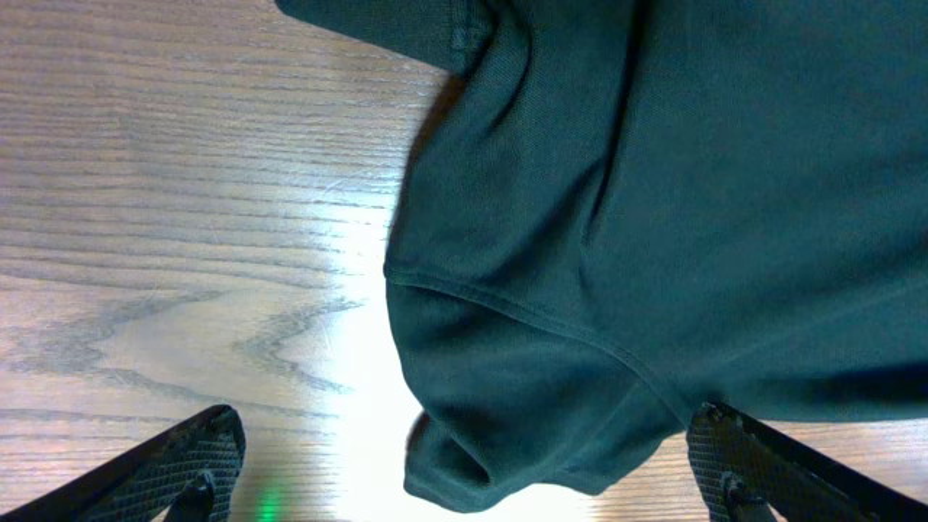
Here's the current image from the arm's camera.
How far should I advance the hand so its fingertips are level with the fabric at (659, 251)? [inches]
Approximately 5 inches

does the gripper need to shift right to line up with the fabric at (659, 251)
Yes

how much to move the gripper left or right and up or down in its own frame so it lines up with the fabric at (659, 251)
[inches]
Right 4 inches, down 1 inch

